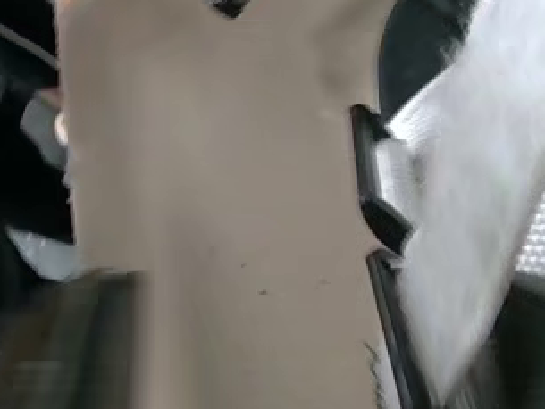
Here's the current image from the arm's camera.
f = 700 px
**Question:** How far is pixel column 75, row 336 away from pixel column 58, row 399 (centimeters)?
**Answer:** 0.9 centimeters

**Question:** How far is pixel column 233, row 193 away from pixel column 233, row 236 (centimeters)?
**Answer:** 1.3 centimeters

**Question:** How far is pixel column 190, row 129 away from pixel column 215, row 325 (centimeters)?
**Answer:** 6.6 centimeters

**Question:** Estimate the camera's range to pixel column 233, row 193. I need it in centimeters.
**Answer:** 19.6 centimeters

**Question:** what depth is pixel column 58, row 399 at
I need it in centimeters.
**Answer:** 6.4 centimeters

**Question:** Ranking pixel column 75, row 336 and pixel column 190, row 129 by distance from the camera, which comes out farther?
**Answer:** pixel column 190, row 129

